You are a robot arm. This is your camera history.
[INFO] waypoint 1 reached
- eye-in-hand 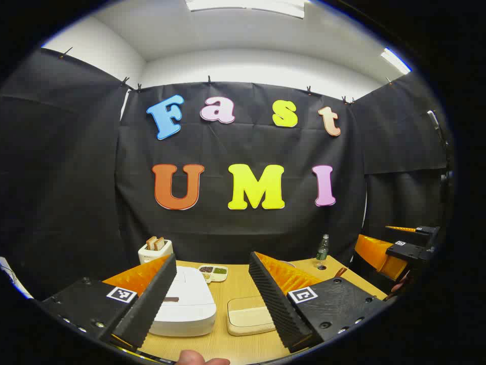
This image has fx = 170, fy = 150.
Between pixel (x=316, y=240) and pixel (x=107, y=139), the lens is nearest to pixel (x=107, y=139).
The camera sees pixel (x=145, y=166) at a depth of 84.1cm.
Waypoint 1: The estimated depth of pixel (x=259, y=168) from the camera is 94.2cm.
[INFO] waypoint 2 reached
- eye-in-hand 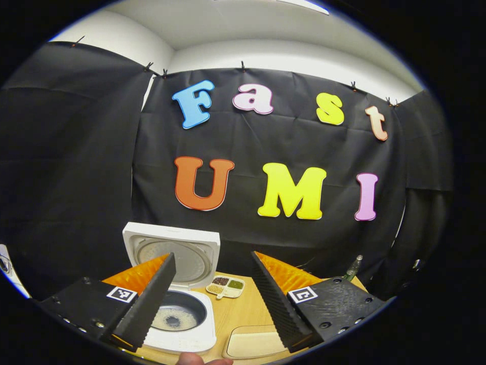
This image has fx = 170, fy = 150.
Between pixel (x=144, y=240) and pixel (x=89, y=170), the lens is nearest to pixel (x=144, y=240).
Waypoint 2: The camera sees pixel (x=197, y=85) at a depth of 79.1cm.
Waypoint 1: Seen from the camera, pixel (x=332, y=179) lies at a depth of 92.3cm.
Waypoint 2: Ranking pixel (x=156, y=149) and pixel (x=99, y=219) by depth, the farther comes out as pixel (x=156, y=149).
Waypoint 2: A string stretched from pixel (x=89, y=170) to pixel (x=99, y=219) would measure 29.1cm.
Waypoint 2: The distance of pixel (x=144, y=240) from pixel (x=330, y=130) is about 94.8cm.
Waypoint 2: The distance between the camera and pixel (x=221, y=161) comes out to 79.3cm.
